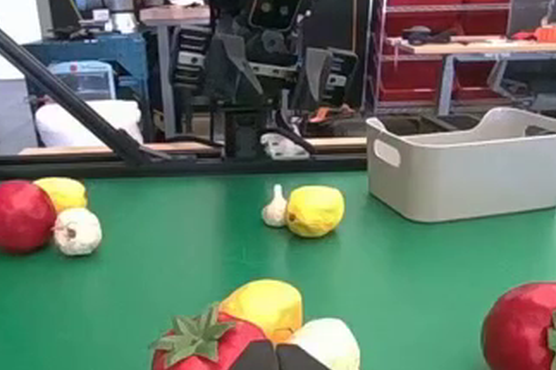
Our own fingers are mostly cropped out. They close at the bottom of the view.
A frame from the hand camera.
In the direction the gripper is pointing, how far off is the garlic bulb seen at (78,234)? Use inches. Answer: 15.1
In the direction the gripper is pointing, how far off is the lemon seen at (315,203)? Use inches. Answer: 16.4
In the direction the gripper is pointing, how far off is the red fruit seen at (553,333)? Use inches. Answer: 6.5
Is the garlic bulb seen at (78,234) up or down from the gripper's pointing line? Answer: down
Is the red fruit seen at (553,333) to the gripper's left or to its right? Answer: right
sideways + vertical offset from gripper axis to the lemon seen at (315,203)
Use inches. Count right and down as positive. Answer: [3.0, 2.7]
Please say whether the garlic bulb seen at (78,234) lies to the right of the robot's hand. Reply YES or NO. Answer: NO
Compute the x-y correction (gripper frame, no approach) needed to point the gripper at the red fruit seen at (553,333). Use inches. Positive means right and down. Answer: [6.3, 3.0]
